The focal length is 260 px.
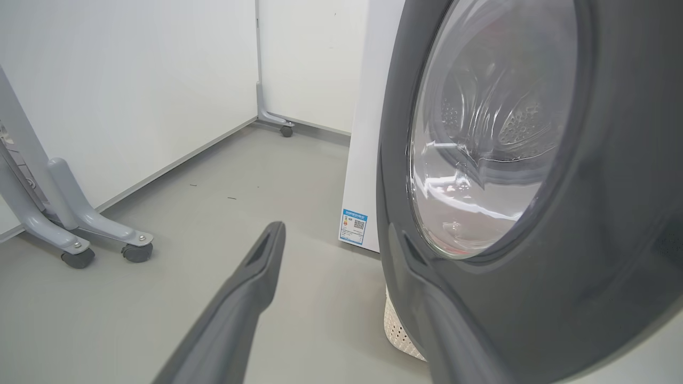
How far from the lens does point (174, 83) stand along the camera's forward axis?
31.01 inches

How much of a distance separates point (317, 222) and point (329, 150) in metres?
0.467

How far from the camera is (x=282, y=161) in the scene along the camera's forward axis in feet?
3.323

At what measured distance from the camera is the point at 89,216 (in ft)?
1.915

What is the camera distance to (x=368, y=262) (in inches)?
27.22

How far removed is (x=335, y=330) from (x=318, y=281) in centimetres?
12.0

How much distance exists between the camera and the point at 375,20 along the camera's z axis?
392 millimetres

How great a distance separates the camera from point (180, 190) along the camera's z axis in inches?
30.75

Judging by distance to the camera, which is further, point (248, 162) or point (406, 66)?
point (248, 162)

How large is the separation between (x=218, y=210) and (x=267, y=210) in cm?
13.4

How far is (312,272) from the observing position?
63.9 centimetres

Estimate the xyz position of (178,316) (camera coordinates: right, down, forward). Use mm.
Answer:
(-309, 253, 495)

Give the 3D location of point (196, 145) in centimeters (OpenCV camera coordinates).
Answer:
(-52.6, -14.6, 95.6)

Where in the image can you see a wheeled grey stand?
(54, 232)

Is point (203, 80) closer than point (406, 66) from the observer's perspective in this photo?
No

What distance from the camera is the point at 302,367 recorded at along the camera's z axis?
1.540 ft

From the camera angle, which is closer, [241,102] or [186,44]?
[186,44]

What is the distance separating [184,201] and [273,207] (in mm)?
247
